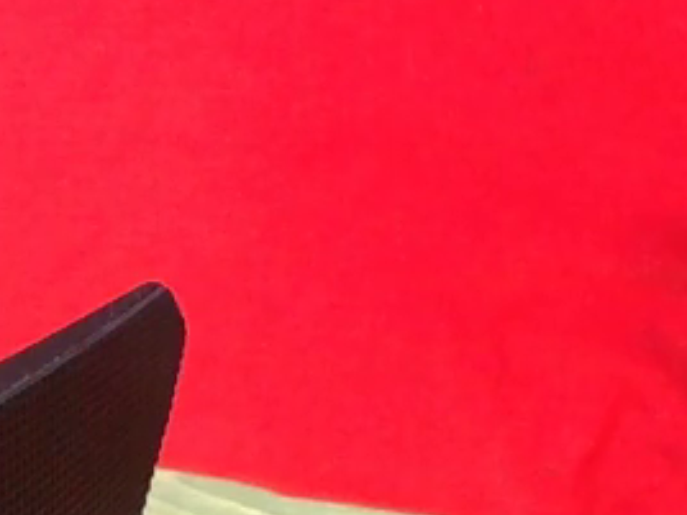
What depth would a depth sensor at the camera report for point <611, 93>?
roughly 27.3 cm
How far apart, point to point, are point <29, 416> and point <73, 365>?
roughly 1.1 cm
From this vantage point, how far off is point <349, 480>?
roughly 34.8 cm
